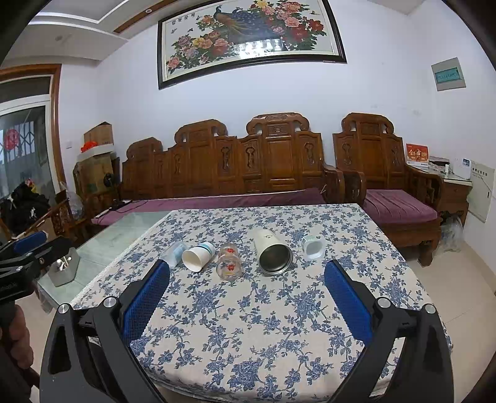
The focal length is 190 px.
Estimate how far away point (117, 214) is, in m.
1.444
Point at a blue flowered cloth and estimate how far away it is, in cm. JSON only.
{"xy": [255, 336], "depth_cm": 30.5}
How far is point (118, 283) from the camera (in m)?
0.460
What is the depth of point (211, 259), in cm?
56.9
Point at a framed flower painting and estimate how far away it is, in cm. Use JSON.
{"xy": [205, 48], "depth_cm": 131.7}
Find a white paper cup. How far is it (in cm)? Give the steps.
Position in the image: (195, 258)
Opposite edges: (191, 248), (207, 263)
Span in the image = √((207 − 191)² + (263 − 248)²) = 22 px
True span ≈ 6.1 cm
Distance from the camera = focal length × true span / span in the image = 190 × 6.1 / 22 = 52.7 cm
